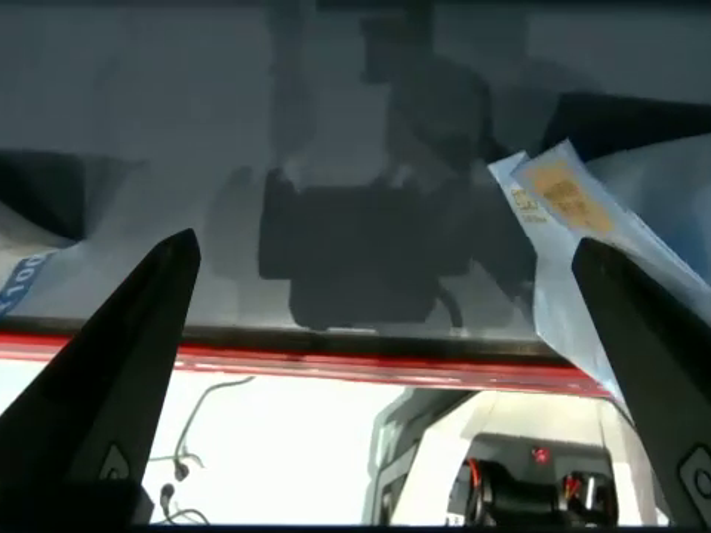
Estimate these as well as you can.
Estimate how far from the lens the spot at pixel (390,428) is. It's about 110.0 centimeters away.
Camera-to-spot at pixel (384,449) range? 109.1 centimeters.
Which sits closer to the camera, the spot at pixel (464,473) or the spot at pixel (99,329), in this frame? I'd say the spot at pixel (99,329).
